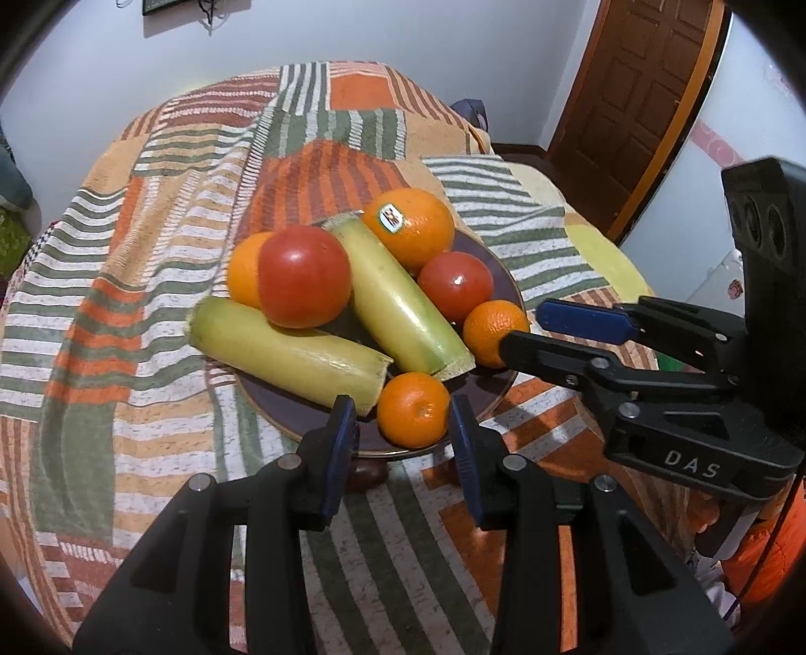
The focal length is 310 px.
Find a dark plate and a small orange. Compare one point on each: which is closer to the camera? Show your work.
Dark plate: pixel (485, 387), depth ≈ 16.4 cm
Small orange: pixel (412, 405), depth ≈ 12.7 cm
Depths: 12.7 < 16.4
Answer: small orange
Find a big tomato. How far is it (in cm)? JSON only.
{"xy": [303, 264], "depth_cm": 12.3}
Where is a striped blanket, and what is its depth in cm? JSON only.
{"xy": [312, 144], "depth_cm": 30.1}
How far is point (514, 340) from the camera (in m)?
0.127
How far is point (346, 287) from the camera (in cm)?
13.9
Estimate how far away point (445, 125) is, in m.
0.429
